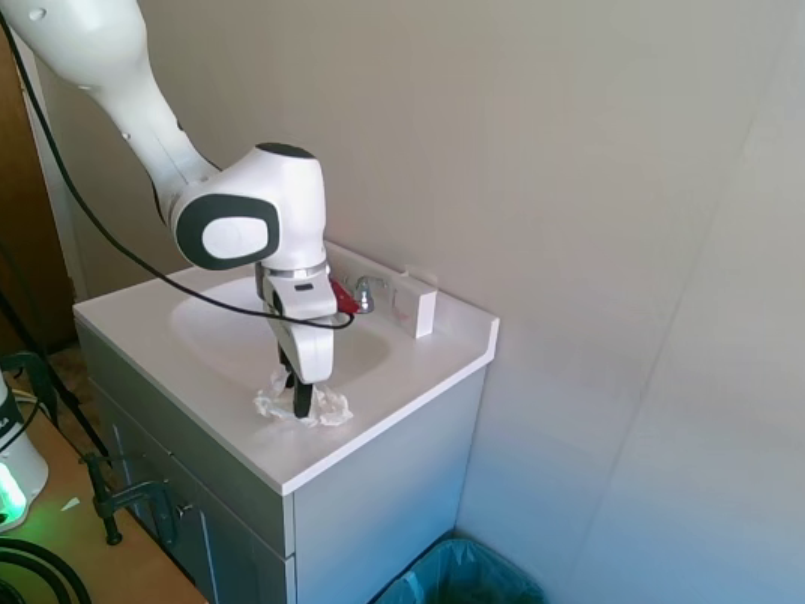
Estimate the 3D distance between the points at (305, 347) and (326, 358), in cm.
3.0
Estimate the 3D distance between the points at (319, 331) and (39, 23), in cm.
38.0
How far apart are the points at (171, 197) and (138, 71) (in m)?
0.128
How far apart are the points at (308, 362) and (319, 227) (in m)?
0.156
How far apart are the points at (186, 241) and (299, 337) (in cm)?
15.9
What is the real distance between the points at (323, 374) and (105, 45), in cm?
38.9
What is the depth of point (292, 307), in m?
0.660
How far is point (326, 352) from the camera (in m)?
0.687
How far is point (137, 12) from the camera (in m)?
0.521
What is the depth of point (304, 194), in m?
0.648
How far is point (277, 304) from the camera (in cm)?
68.4
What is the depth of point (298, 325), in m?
0.673
